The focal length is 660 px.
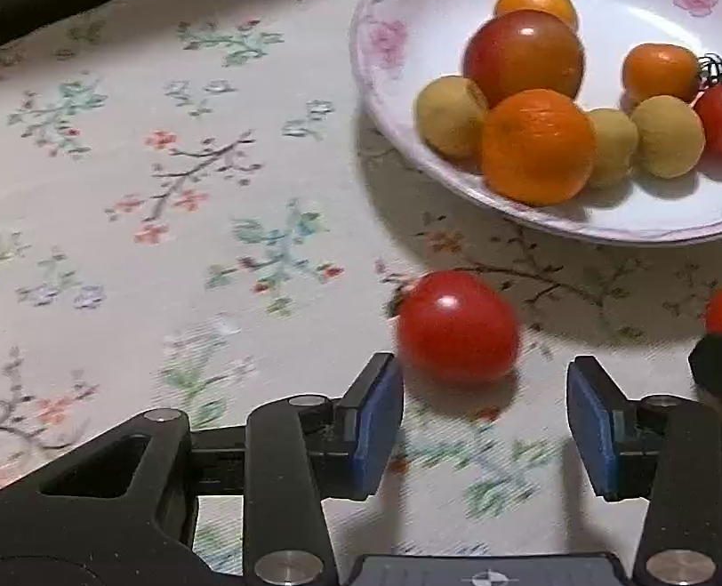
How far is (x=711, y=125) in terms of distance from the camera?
20.4 centimetres

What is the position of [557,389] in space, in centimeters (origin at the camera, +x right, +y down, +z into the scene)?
(5.6, 2.9, 18.7)

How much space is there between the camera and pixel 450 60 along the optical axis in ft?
0.823

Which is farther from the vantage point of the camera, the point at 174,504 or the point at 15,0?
the point at 15,0

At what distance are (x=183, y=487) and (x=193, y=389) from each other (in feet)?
0.330

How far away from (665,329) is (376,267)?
0.094 meters

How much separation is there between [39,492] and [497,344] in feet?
0.408

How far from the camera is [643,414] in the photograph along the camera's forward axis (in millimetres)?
104

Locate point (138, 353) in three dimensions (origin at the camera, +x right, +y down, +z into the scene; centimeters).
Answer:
(-6.9, 2.0, 19.8)

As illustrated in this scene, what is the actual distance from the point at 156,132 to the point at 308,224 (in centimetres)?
7.9

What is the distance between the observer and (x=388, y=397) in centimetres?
13.1

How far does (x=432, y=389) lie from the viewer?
189 mm

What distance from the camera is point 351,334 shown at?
0.657 ft

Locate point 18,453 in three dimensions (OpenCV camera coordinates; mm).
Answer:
(-106, 50, 180)

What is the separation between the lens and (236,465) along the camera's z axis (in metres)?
0.104

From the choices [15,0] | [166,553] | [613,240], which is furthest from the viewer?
[15,0]

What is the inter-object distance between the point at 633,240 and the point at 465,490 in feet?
0.269

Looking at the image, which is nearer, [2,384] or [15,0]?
[2,384]

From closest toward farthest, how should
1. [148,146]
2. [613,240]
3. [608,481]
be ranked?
[608,481] → [613,240] → [148,146]

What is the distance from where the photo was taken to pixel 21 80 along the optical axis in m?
0.271

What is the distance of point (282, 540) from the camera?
73mm

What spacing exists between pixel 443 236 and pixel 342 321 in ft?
0.146

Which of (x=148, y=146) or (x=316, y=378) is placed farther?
(x=148, y=146)
